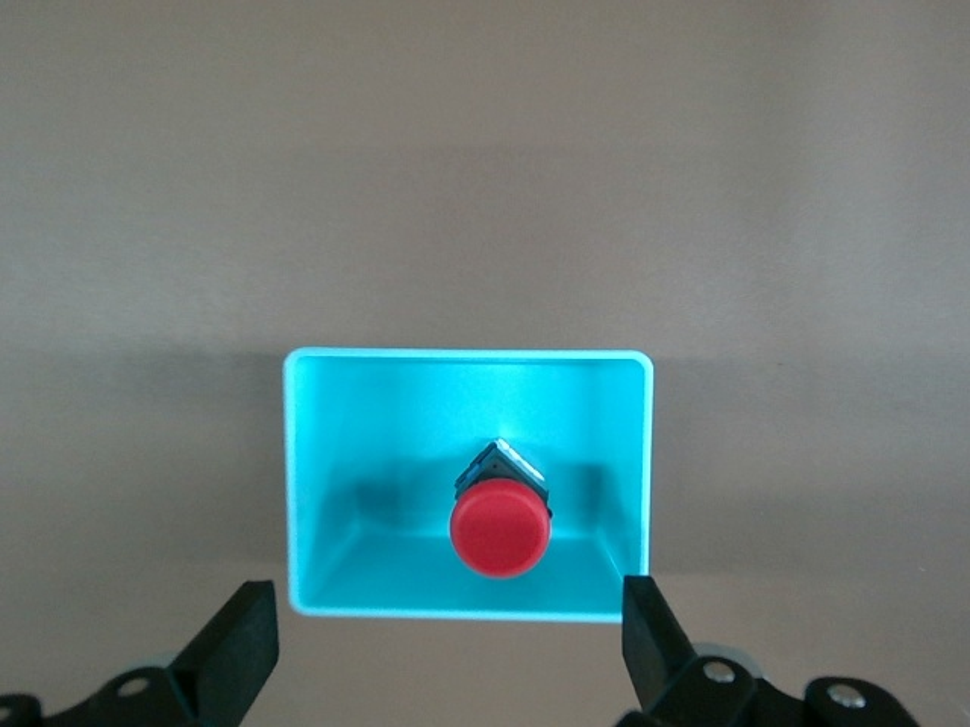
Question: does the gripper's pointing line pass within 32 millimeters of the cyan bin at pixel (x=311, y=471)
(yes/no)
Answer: no

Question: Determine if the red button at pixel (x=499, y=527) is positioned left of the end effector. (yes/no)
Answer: no

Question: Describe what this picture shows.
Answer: A bright blue rectangular bin holding a dark part with a round red cap sits on a plain greyish-brown surface, with two black gripper fingers at the bottom of the view.

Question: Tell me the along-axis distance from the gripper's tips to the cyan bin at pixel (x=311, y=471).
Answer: Roughly 84 millimeters.

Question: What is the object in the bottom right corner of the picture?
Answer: It is a black gripper finger with metal screws or bolts in it.

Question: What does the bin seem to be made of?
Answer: It seems to be made of plastic.

